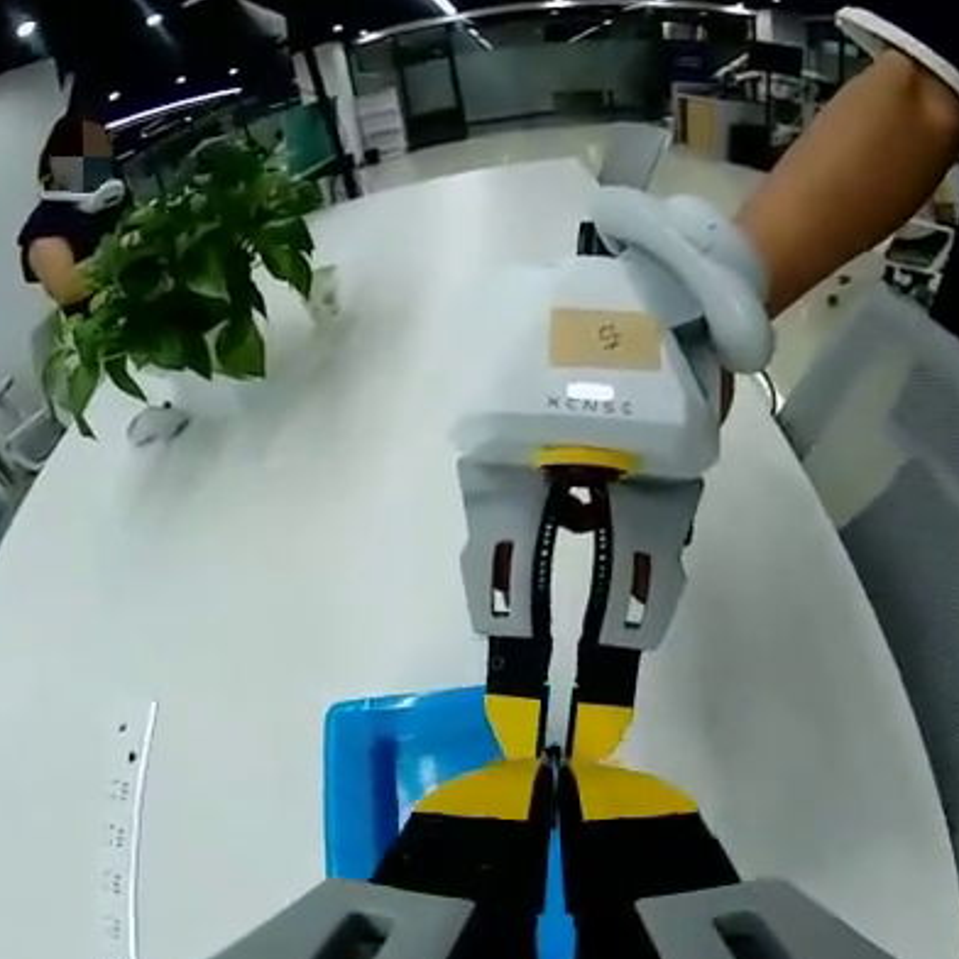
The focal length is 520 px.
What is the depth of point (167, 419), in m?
0.56
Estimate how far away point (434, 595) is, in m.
0.37
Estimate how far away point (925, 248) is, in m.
1.45
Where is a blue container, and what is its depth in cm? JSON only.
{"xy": [390, 747], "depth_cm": 29.6}
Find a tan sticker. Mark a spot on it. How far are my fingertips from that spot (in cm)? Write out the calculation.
Where the fingertips would meet: pixel (565, 770), depth ≈ 11.6 cm
Tan sticker: pixel (620, 341), depth ≈ 11.1 cm
Forward = object depth - fingertip depth = 11.1 - 11.6 = -0.5 cm
Right of the fingertips ≈ 1.2 cm
Down from the fingertips ≈ -10.1 cm
Straight-line distance = sqrt(forward^2 + right^2 + down^2) = sqrt((-0.5)^2 + 1.2^2 + (-10.1)^2) = 10.2 cm
